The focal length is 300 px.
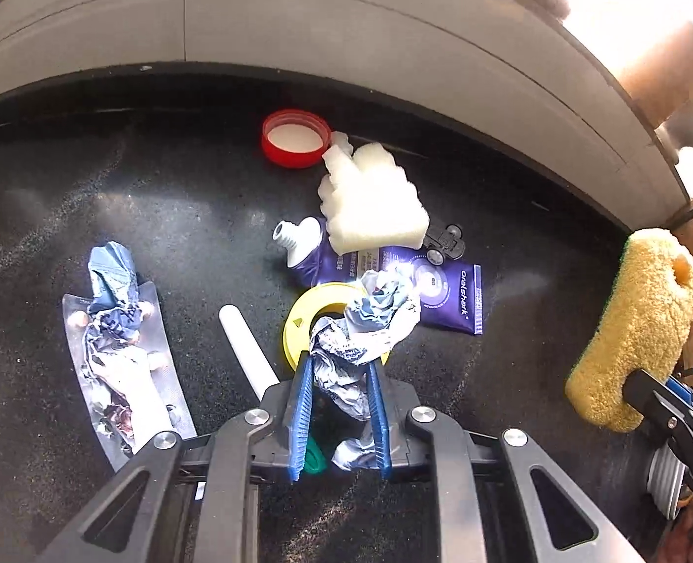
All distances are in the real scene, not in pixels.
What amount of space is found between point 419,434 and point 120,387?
0.12 metres

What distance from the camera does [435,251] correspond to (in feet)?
0.62

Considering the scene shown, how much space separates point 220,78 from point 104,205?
0.417 ft

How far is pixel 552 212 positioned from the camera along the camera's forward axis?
293 mm

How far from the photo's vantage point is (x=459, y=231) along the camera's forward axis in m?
0.20

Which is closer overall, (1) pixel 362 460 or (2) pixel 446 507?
(2) pixel 446 507

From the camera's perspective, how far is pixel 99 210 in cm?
15.1

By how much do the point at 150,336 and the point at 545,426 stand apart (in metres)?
0.29

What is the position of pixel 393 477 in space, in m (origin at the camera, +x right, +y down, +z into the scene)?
(0.012, 0.050, 0.065)

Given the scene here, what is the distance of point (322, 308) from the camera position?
0.16m

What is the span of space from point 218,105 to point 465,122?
0.691ft

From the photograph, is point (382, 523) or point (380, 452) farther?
point (382, 523)

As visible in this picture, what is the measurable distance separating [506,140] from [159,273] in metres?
0.30

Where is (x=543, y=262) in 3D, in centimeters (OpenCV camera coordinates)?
(19.6, -1.9, 25.4)

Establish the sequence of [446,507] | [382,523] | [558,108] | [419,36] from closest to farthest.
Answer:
[446,507] < [382,523] < [419,36] < [558,108]

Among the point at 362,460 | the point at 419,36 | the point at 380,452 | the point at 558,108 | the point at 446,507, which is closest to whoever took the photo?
the point at 446,507

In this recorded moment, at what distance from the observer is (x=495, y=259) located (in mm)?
232

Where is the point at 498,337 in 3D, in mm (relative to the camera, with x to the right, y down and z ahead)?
(115, 42, 205)

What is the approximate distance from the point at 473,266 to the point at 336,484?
0.574 feet

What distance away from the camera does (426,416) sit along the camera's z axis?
7.7cm

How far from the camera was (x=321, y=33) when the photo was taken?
160 millimetres

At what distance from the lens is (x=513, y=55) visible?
153mm

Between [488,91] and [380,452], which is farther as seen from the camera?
[488,91]
